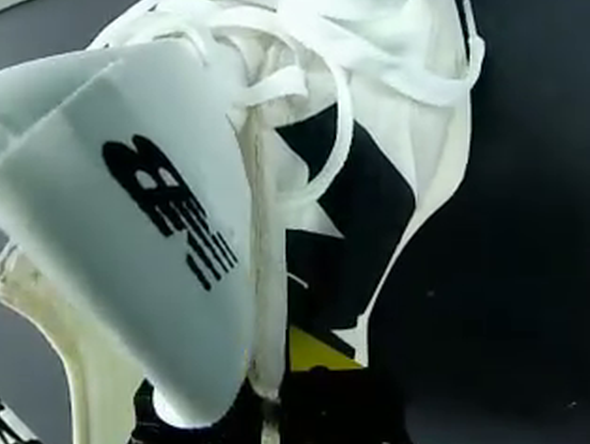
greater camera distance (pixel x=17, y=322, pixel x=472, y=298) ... pixel x=17, y=322
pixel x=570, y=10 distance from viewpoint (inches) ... 5
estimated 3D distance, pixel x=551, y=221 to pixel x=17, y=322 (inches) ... 15
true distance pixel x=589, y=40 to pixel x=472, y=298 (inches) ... 5
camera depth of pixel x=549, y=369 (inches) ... 5
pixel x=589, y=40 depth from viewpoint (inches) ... 5
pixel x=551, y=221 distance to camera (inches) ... 5
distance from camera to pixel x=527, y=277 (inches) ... 5
